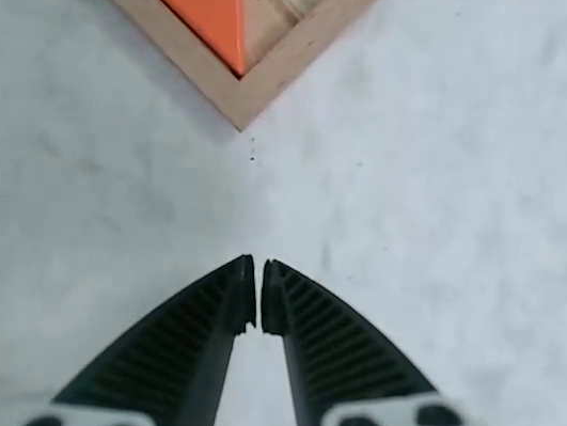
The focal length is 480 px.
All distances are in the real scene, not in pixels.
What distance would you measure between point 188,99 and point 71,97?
35 mm

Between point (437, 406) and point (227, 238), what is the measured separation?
8.1 cm

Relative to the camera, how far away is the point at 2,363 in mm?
149

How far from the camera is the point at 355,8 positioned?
13.0 cm

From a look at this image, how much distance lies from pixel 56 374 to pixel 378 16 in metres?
0.146

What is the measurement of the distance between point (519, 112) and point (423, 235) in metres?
0.046

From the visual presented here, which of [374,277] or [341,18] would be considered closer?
[341,18]

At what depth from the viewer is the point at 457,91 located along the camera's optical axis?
5.71 inches

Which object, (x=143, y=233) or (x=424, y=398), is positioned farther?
(x=143, y=233)

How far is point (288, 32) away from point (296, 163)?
3.8cm

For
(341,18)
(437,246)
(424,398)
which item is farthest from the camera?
(437,246)

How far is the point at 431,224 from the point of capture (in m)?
0.150

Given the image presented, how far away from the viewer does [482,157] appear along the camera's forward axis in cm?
14.8

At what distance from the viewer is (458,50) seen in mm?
143

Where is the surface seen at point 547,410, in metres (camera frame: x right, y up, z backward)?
(0.084, -0.063, -0.161)

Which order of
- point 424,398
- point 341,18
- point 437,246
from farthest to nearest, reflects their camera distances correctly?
1. point 437,246
2. point 341,18
3. point 424,398

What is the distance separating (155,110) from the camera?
141 millimetres

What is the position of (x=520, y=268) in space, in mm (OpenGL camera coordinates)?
(72, -17, -154)

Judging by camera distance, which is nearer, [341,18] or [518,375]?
[341,18]

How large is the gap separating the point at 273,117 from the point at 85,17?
0.203 ft

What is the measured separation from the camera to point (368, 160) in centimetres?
14.6

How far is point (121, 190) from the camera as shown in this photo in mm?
144

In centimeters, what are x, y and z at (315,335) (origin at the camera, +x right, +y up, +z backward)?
(0.7, -2.5, -10.2)
